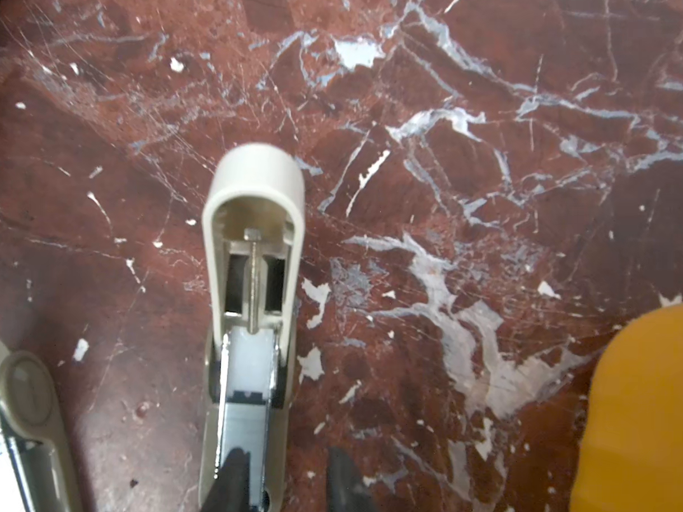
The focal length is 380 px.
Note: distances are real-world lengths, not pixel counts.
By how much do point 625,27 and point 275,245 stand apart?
199 mm

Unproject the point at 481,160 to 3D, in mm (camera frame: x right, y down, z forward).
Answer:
(56, -37, 167)

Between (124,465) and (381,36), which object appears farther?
(381,36)

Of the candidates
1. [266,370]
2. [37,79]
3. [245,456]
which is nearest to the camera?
[245,456]

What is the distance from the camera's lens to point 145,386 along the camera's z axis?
0.411 ft

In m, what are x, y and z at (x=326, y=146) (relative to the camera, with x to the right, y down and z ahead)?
(-0.008, -0.042, 0.156)

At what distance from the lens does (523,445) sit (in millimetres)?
147

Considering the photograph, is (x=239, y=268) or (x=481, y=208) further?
(x=481, y=208)

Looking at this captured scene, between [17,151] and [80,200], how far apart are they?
0.034 metres

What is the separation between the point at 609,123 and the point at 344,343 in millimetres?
146

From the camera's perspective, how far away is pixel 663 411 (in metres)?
0.120

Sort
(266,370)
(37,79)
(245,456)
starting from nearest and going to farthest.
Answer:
(245,456), (266,370), (37,79)

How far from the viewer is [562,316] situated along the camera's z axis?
16.0 cm

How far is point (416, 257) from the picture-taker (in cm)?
15.4

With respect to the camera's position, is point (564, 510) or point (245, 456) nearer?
point (245, 456)

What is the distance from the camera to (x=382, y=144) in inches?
6.32

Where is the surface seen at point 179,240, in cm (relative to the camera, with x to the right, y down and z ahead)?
(-6.2, -0.5, 13.7)

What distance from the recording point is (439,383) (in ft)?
0.477

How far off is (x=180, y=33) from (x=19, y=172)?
8.5cm

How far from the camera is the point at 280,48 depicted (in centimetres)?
16.1

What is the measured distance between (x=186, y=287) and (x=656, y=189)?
0.195 m

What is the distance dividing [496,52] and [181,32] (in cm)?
13.9

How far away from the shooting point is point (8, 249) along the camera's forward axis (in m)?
0.125
